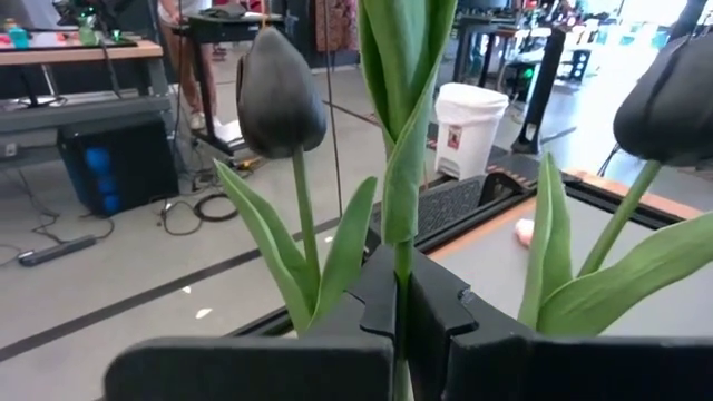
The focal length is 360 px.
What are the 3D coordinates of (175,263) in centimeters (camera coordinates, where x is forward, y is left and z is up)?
(169.9, 86.9, -28.0)

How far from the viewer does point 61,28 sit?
204.6 centimetres

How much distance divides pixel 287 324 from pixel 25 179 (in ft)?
8.794

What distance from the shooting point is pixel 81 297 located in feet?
4.882

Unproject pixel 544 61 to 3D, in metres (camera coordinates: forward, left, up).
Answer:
(2.822, -1.456, 1.122)

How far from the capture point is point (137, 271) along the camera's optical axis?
163.7 cm

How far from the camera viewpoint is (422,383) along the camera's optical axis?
7.5 cm

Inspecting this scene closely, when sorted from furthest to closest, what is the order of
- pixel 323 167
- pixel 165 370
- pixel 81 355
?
pixel 323 167 > pixel 81 355 > pixel 165 370

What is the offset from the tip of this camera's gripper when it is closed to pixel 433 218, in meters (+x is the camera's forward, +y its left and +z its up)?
(0.984, -0.215, -0.025)

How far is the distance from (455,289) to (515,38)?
4645 millimetres

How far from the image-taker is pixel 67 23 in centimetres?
204.2

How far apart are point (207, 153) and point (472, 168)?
6.172 feet

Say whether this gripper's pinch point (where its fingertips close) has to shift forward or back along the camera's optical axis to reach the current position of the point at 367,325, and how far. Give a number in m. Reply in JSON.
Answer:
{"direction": "back", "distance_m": 0.049}

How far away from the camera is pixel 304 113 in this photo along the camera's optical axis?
4.81 inches

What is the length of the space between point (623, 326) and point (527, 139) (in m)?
2.994

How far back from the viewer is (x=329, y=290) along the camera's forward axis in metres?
0.116

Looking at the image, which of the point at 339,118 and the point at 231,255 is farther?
the point at 339,118

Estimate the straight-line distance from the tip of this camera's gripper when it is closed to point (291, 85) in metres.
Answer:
0.068

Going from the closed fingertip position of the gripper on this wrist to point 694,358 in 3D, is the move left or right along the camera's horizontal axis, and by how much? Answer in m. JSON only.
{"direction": "right", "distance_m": 0.022}

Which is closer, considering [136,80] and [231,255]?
[231,255]

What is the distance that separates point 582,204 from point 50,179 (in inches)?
112.88

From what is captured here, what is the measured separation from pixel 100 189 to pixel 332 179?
1317mm

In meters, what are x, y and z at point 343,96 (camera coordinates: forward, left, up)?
(4.237, 0.184, 1.266)

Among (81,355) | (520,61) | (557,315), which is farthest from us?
(520,61)

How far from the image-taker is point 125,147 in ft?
6.156

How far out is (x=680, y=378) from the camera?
0.115 ft

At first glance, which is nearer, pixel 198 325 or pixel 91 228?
pixel 198 325
